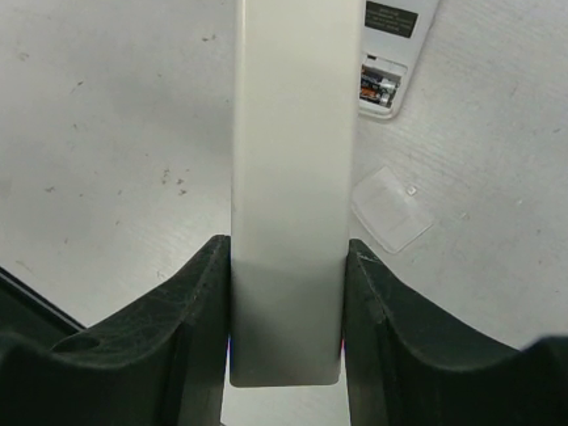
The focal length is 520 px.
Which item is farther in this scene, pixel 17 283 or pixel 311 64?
pixel 17 283

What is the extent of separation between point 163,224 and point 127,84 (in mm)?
104

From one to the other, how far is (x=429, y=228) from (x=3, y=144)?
1.019ft

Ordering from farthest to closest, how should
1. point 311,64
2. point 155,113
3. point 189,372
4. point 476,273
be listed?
point 155,113
point 476,273
point 311,64
point 189,372

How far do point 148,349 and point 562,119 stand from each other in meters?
0.316

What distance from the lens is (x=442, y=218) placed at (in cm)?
32.2

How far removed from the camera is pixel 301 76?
0.371 ft

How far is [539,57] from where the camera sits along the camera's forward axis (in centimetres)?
31.6

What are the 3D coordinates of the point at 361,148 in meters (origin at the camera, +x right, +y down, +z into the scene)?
(0.050, -0.042, 0.334)

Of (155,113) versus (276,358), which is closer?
(276,358)

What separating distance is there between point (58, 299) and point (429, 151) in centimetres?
27.2

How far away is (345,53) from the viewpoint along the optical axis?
11.2 centimetres

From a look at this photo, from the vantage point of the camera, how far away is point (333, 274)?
4.98 inches

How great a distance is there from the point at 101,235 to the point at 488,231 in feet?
0.845

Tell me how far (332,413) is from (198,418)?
9.95 inches

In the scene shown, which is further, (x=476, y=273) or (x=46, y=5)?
(x=46, y=5)

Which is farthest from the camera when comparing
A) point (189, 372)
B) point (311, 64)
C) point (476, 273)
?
point (476, 273)

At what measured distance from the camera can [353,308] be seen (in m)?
0.117

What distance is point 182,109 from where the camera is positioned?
35.8 cm

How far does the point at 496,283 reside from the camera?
31.4 centimetres

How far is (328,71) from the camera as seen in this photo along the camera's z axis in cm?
11.3

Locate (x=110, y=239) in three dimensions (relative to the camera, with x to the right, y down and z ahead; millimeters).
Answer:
(-120, 18, 362)

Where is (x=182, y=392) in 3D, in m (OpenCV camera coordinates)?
(-0.015, 0.027, 0.081)
